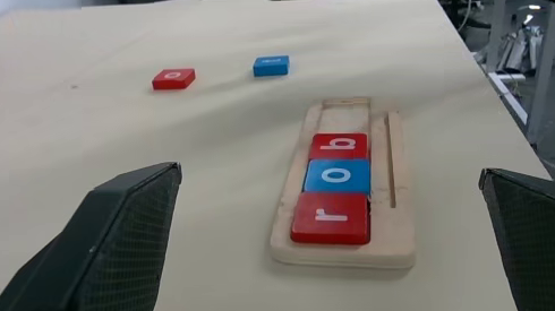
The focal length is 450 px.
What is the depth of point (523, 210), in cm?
8.3
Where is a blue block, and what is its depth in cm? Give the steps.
Location: (327, 175)
Endpoints: (307, 174), (369, 177)
Apparent size = sqrt((369 - 307)^2 + (177 - 174)^2) = 62 px
Real size ≈ 3.1 cm
Distance from the camera = focal length * real size / apparent size = 450 * 3.1 / 62 = 22.5 cm
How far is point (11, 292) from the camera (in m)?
0.058
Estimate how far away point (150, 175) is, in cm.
8.5
